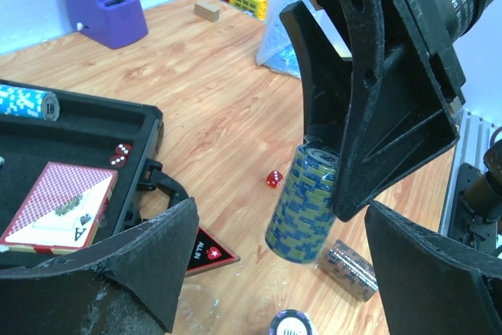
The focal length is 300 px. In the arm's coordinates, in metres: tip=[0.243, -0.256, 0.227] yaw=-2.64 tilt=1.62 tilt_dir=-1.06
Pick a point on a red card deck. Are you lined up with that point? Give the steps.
Red card deck: at (54, 225)
Spot straight below the gripper: (240, 324)
Offset right in the picture ≈ -0.178 m
Offset up in the picture ≈ 0.053 m
Picture right, in the arm's axes = (cos(yaw), sin(yaw)) = (cos(-2.64), sin(-2.64)) = (-0.877, -0.481)
Picture up, in the arm's axes = (-sin(yaw), cos(yaw)) = (0.481, -0.877)
Move = offset right * picture right + offset up * picture up = -0.178 * (-0.877, -0.481) + 0.053 * (0.481, -0.877) = (0.182, 0.039) m
Target = tip + move = (0.243, -0.256) + (0.182, 0.039) = (0.425, -0.217) m
Distance to move = sqrt(0.182^2 + 0.039^2) = 0.186 m
Lined up (within 0.02 m)? 0.186 >= 0.02, so no
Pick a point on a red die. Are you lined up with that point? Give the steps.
Red die: at (275, 177)
Spot straight below the gripper: (240, 324)
Offset right in the picture ≈ 0.029 m
Offset up in the picture ≈ 0.186 m
Picture right, in the arm's axes = (cos(yaw), sin(yaw)) = (cos(-2.64), sin(-2.64)) = (-0.877, -0.481)
Picture up, in the arm's axes = (-sin(yaw), cos(yaw)) = (0.481, -0.877)
Move = offset right * picture right + offset up * picture up = 0.029 * (-0.877, -0.481) + 0.186 * (0.481, -0.877) = (0.064, -0.177) m
Target = tip + move = (0.243, -0.256) + (0.064, -0.177) = (0.307, -0.433) m
Distance to move = sqrt(0.064^2 + (-0.177)^2) = 0.188 m
Lined up (within 0.02 m)? 0.188 >= 0.02, so no
